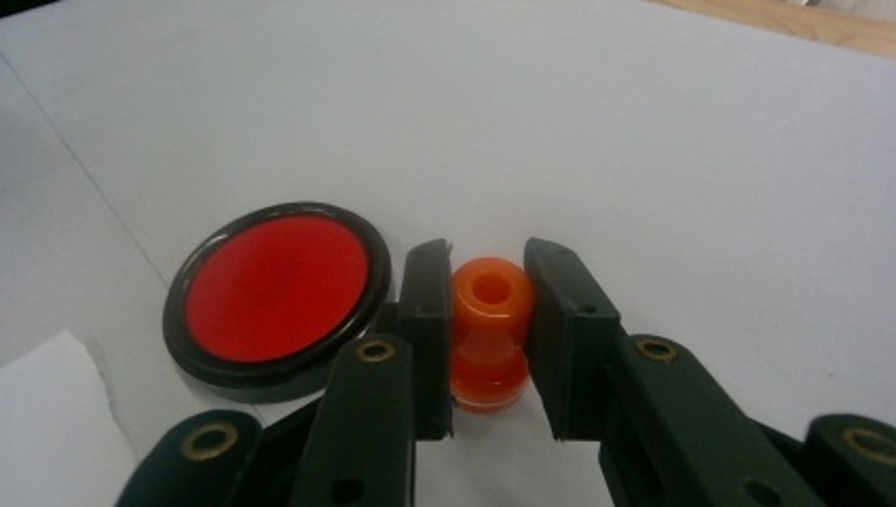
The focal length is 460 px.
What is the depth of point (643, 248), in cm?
15.2
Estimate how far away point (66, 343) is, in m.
0.145
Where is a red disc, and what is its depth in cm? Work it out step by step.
Pixel: (277, 284)
Edge pixels: (190, 331), (362, 245)
Apparent span = √((362 − 190)² + (331 − 245)²) = 192 px
Real span ≈ 5.5 cm
Distance = focal length × real span ÷ apparent span = 460 × 5.5 ÷ 192 = 13.2 cm
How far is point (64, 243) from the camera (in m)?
0.177
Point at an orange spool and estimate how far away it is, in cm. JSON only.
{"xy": [480, 364], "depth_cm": 9.3}
